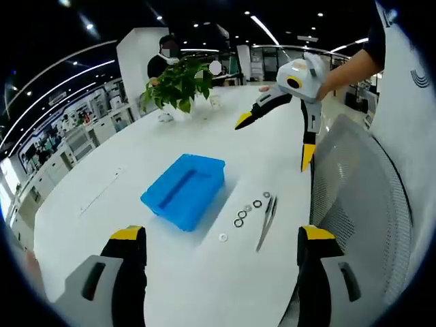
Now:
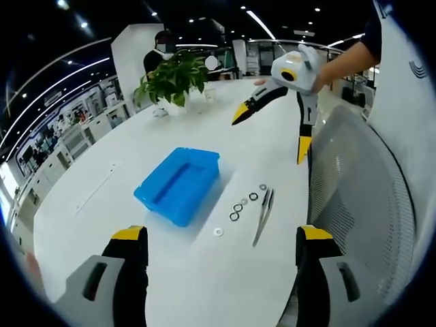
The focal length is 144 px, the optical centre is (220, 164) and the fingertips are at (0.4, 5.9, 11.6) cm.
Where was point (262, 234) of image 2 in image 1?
[265, 239]
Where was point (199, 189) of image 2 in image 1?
[205, 196]
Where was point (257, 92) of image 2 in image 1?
[261, 98]
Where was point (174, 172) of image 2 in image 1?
[180, 178]
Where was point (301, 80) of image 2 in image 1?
[306, 87]
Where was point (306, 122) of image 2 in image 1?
[310, 129]
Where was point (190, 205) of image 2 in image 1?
[195, 210]
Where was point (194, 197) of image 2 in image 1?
[200, 204]
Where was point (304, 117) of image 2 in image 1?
[308, 125]
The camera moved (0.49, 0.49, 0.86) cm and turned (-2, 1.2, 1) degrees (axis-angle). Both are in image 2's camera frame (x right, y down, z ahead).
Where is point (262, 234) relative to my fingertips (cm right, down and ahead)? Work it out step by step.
In image 1: (265, 239)
Lens distortion: too large to triangulate
Estimated depth ≈ 21.0 cm
Right of the camera ≈ 7.0 cm
Down from the camera ≈ 11.4 cm
From the fingertips = (right, down, depth) - fingertips = (7.0, 11.4, 21.0) - (0.4, 5.9, 11.6) = (6.6, 5.5, 9.4) cm
Between the fingers? no
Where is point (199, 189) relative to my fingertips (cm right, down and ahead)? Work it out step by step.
In image 1: (205, 196)
Lens distortion: small
With the camera's turn undone = (205, 196) rotated by (2, -1.2, -1) degrees = (203, 191)
Disparity in x = 203 - 199 = 4 px, too small to triangulate
Estimated depth ≈ 26.1 cm
Right of the camera ≈ -3.8 cm
Down from the camera ≈ 4.7 cm
From the fingertips = (right, down, depth) - fingertips = (-3.8, 4.7, 26.1) - (0.4, 5.9, 11.6) = (-4.2, -1.2, 14.5) cm
Between the fingers? no
